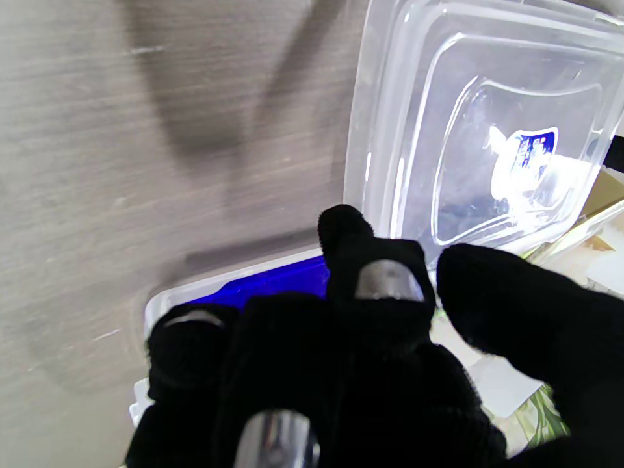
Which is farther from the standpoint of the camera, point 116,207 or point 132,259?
point 132,259

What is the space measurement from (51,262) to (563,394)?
17.8cm

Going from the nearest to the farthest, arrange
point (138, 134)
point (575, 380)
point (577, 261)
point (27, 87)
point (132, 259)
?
point (575, 380) → point (27, 87) → point (138, 134) → point (132, 259) → point (577, 261)

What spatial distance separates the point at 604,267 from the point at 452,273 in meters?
0.96

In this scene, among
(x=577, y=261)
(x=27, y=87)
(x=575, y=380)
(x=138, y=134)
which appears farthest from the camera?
(x=577, y=261)

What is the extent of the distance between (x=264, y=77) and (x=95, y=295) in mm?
137

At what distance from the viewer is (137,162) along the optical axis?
0.434ft

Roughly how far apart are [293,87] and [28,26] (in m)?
0.08

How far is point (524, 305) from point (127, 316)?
8.24 inches

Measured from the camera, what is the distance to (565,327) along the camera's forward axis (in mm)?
63

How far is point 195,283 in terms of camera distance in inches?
8.52

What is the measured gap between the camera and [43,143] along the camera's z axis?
112 millimetres

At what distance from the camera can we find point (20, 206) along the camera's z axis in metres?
0.12

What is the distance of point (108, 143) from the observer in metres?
0.12

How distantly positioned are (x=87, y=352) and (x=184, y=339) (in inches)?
7.60

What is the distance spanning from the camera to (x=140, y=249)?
0.561ft

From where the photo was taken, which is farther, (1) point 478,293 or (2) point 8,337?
(2) point 8,337

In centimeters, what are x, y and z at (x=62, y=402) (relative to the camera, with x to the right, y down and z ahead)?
(-17.6, 11.9, 25.8)

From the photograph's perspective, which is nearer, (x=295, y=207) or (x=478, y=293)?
(x=478, y=293)

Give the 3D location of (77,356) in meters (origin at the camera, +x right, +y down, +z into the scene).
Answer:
(-0.141, 0.073, 0.219)

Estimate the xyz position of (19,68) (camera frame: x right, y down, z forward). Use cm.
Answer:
(-7.5, -4.2, 9.3)

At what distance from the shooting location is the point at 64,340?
20.0 centimetres

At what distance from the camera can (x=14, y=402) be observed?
22.6 cm
